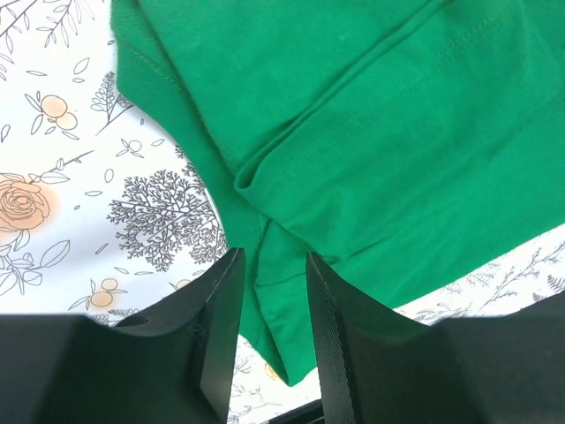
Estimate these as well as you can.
range offset the spot at pixel (269, 407) behind the spot at pixel (95, 263) (cm) = 9.0
the spot at pixel (516, 201) compared to the green t-shirt at (353, 132), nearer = green t-shirt at (353, 132)
sensor-to-spot at pixel (548, 307) distance (cm) = 32.5
the spot at pixel (263, 291)/the spot at pixel (58, 67) closer to camera = spot at pixel (58, 67)
depth of the spot at pixel (324, 120) (cm) = 16.3
